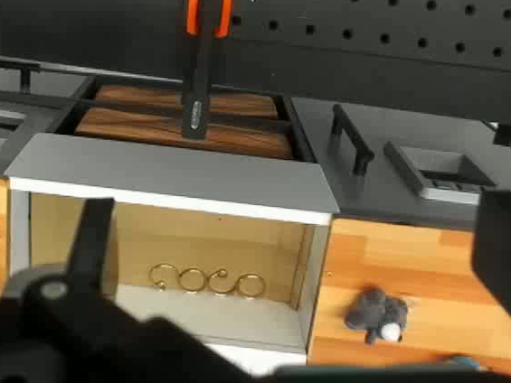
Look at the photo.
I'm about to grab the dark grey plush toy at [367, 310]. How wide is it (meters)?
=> 0.06 meters
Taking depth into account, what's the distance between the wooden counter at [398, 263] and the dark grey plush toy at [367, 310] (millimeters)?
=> 59 millimeters
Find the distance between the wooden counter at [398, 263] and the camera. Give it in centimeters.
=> 65 centimeters
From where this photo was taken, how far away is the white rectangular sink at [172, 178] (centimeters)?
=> 73 centimeters
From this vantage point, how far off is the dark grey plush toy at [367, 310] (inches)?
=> 25 inches
